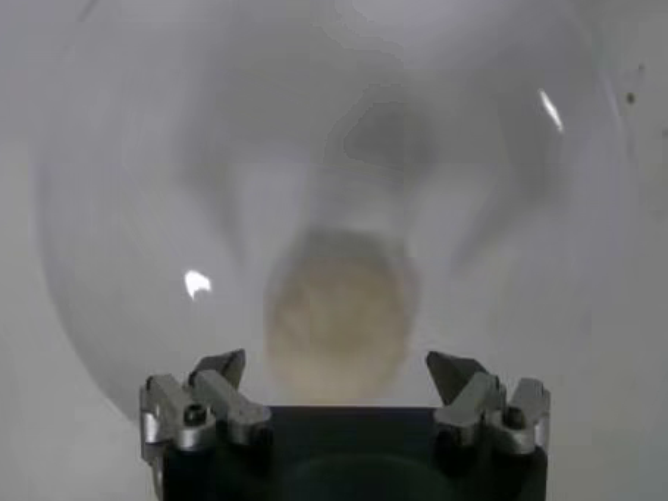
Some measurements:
Depth reading at the surface at [602, 488]? Roughly is fine. Spell it out. -> Thirty-one centimetres.
Would the baozi seen at [336, 321] be more than 20 centimetres from the camera in this shot? -> Yes.
what is distance of the surface at [2, 30] to the camera
Roughly is fine. Spell it out. -> Twenty-four centimetres.
How far from the surface at [477, 204] is the baozi seen at [336, 321]? Roughly is fine. Spell it out. -> Ten centimetres.
From the camera, how far is the surface at [65, 326]? Roughly is fine. Spell it out. -> Twenty-six centimetres.
I want to know how far the surface at [12, 404] is from the camera. Roughly is fine. Spell it out. -> Twenty-seven centimetres.
Report the depth value at the surface at [5, 313]. Roughly is fine. Spell it out. -> Twenty-six centimetres.
